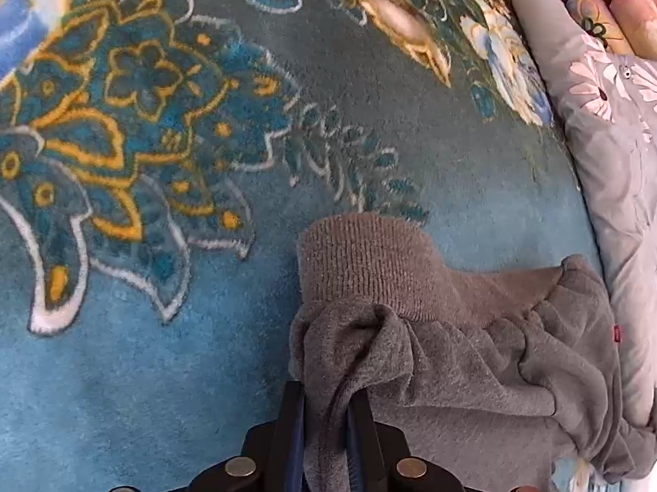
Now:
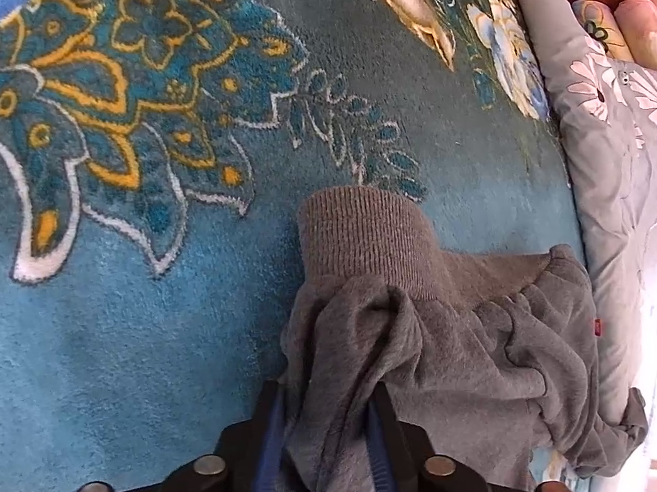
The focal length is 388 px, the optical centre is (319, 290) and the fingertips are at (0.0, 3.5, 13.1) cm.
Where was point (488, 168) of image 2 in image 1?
[493, 181]
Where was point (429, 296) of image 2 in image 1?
[428, 317]
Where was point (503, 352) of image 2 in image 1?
[516, 369]
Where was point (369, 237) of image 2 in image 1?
[358, 261]
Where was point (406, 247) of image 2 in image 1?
[400, 268]
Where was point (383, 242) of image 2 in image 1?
[373, 265]
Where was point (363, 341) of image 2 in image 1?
[341, 357]
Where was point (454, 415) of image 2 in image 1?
[466, 435]
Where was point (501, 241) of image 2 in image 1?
[511, 254]
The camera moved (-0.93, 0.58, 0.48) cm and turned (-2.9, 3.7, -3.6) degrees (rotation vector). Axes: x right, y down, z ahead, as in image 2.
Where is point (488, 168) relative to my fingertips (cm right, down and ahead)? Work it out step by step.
In image 1: (493, 181)
Lens distortion: significant, but it mostly cancels in the depth
Corrected for the turn = (493, 181) rotated by (2.9, -3.7, 3.6) degrees = (473, 173)
Parallax in x = 473 - 488 = -15 px
Pixels from centre = 473 - 319 = 154 px
Depth = (focal length · move right - pixels from centre · move ahead) / parallax = (388 · (-0.93) - 154 · 0.48) / (-15) = (-360.84 - 73.92) / (-15) = -434.76 / (-15) = 29.0 cm
Right of the camera ≈ 14.1 cm
Down from the camera ≈ -10.2 cm
Offset = (right, down, depth) - fingertips = (14.1, -10.2, 29.0) - (0.0, 3.5, 13.1) = (14.1, -13.7, 15.9) cm
Between the fingers? no
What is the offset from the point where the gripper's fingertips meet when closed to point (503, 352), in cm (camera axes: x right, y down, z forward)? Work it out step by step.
In image 1: (516, 369)
Lens distortion: too large to triangulate
Depth ≈ 20.5 cm
Right of the camera ≈ 10.7 cm
Down from the camera ≈ 3.6 cm
Offset = (right, down, depth) - fingertips = (10.7, 3.6, 20.5) - (0.0, 3.5, 13.1) = (10.7, 0.1, 7.4) cm
Between the fingers? no
